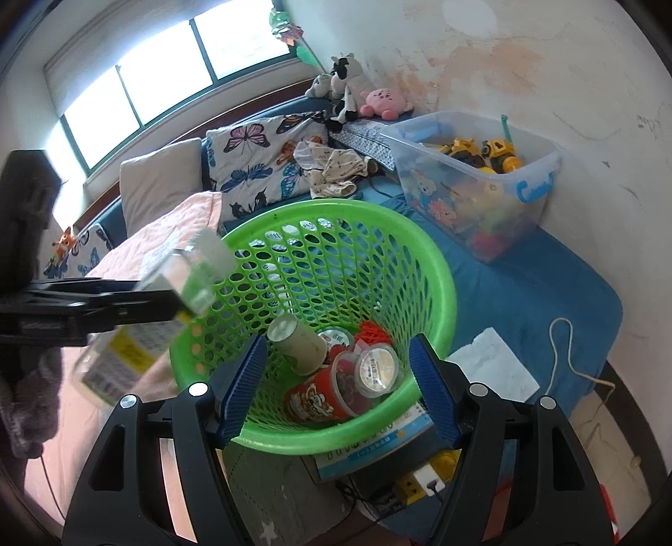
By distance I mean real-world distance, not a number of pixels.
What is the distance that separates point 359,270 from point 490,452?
30.8cm

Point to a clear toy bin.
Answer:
[475, 177]

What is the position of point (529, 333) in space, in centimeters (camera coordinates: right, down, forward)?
(37.7, 12.4, 39.7)

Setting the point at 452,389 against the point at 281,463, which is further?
the point at 281,463

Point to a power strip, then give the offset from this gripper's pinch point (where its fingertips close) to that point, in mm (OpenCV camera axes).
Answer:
[420, 483], offset (114, 260, 126)

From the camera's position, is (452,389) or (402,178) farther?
(402,178)

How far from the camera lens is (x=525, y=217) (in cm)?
49.1

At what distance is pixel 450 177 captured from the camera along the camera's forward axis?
1.639ft

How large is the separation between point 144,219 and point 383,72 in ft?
4.29

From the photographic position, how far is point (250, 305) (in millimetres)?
338

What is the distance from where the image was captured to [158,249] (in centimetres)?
40.3

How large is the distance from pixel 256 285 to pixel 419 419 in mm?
302

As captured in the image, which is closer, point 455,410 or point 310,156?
point 455,410

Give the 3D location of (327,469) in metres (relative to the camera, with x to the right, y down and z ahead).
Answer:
(-0.016, 0.295, 0.300)

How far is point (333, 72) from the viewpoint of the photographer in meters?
1.06

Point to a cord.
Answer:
[570,343]

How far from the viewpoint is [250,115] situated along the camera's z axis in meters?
1.25

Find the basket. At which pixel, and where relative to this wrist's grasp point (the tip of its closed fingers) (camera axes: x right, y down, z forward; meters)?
(441, 269), offset (0.087, -0.038, 0.078)

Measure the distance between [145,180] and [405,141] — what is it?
1.18 m

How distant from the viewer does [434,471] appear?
0.872ft

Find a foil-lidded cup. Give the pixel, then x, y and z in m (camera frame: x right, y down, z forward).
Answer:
(376, 370), at (0.048, 0.124, 0.303)

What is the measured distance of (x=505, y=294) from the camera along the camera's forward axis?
474 mm

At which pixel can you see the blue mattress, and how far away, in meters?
(546,294), 0.434 meters
